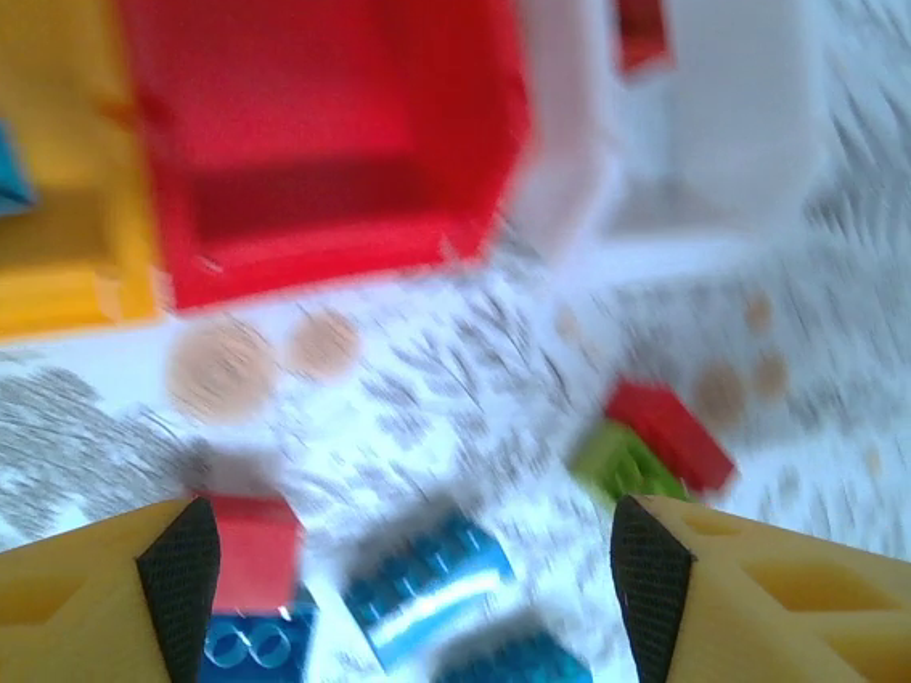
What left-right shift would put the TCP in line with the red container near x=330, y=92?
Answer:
3.2 cm to the left.
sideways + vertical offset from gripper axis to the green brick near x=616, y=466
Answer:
9.6 cm to the right, then 12.3 cm down.
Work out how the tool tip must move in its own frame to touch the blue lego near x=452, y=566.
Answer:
1.8 cm to the right, then 13.1 cm down, then 10.7 cm forward.
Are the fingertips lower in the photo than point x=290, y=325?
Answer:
Yes.
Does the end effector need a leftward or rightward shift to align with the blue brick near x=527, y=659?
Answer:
Right.
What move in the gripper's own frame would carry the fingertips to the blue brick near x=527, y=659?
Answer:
5.3 cm to the right, then 19.2 cm down, then 10.8 cm forward.
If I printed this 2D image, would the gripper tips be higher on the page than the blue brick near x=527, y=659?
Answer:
Yes.
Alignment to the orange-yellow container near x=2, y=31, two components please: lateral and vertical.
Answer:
14.1 cm to the left, then 6.1 cm up.
